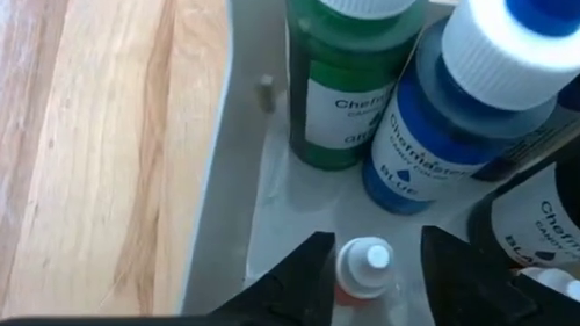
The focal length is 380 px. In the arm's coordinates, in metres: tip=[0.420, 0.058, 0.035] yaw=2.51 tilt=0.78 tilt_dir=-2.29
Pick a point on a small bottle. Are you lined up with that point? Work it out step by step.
Small bottle: pixel (362, 269)
Spot straight below the gripper: (379, 239)
Offset right in the picture ≈ -0.005 m
Offset up in the picture ≈ -0.009 m
Picture right, in the arm's axes = (cos(yaw), sin(yaw)) = (cos(2.51), sin(2.51)) = (-0.807, 0.590)
Picture up, in the arm's axes = (-sin(yaw), cos(yaw)) = (-0.590, -0.807)
Move = offset right × picture right + offset up × picture up = -0.005 × (-0.807, 0.590) + (-0.009) × (-0.590, -0.807) = (0.009, 0.004) m
Goal = tip + move = (0.420, 0.058) + (0.009, 0.004) = (0.429, 0.062) m
Length of the move = √(0.009² + 0.004²) = 0.010 m
Lined up (within 0.02 m)? 0.010 < 0.02, so yes
